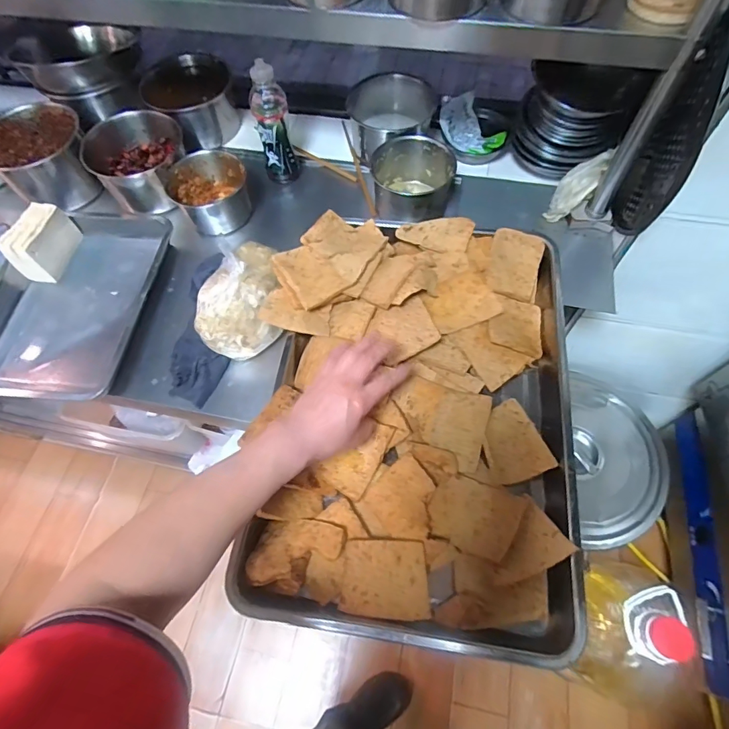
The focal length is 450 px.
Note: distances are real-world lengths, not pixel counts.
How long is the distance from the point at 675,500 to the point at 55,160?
1.77 metres

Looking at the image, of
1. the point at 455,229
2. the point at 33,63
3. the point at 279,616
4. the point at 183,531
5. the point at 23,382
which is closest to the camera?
the point at 183,531

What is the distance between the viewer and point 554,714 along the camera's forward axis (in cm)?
118.4

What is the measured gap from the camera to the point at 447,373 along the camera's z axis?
2.087 ft

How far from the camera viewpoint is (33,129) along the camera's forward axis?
0.91 metres

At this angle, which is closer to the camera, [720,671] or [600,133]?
[600,133]

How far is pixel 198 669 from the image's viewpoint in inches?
51.29

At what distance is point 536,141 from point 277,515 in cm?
84.4

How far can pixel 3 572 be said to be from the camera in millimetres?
1426

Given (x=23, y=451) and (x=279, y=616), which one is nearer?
(x=279, y=616)

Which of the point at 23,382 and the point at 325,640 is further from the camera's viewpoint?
the point at 325,640

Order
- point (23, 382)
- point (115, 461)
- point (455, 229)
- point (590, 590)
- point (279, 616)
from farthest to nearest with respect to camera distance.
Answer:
point (115, 461), point (590, 590), point (23, 382), point (455, 229), point (279, 616)

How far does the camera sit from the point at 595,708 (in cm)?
116.6

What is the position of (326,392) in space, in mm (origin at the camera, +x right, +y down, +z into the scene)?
(-42, 31, 499)

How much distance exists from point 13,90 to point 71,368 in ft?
3.11

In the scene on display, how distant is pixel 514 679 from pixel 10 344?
1.46m

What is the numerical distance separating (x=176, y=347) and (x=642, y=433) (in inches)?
41.61

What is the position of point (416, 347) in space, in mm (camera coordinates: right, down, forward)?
(72, -24, 617)

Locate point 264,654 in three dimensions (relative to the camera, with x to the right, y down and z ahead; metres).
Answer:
(-0.282, 0.823, 1.262)

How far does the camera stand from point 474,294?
2.170ft

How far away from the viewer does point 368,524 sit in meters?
0.55

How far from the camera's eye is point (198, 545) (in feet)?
1.20

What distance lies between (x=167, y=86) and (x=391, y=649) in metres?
1.56
